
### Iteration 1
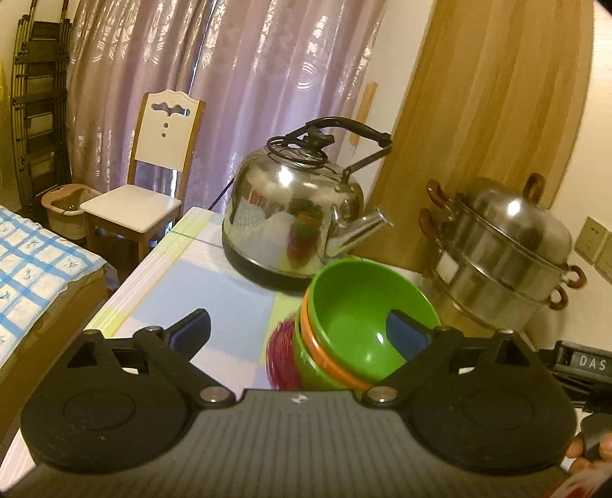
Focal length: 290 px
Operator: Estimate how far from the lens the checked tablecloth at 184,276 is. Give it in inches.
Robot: 16.1 inches.
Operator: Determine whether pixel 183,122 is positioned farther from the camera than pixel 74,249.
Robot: Yep.

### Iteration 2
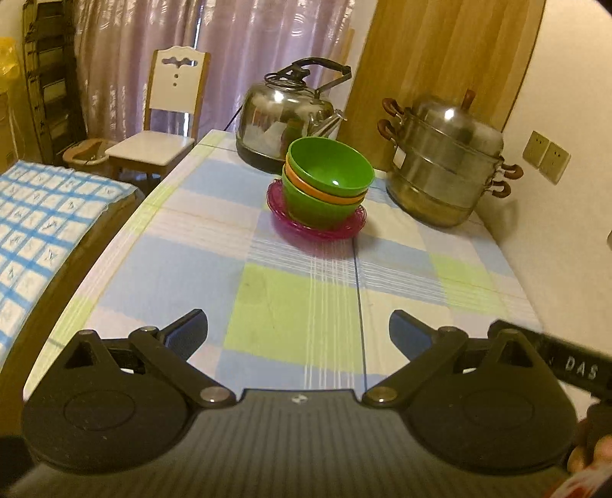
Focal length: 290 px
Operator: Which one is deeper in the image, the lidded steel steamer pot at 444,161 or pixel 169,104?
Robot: Pixel 169,104.
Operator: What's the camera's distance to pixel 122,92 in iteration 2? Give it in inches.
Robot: 55.2 inches.
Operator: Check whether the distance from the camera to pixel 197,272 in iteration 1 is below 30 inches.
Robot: Yep.
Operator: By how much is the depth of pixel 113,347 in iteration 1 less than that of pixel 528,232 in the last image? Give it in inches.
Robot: 18.8 inches.
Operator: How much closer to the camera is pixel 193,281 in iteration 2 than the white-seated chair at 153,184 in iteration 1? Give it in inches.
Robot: 41.7 inches.
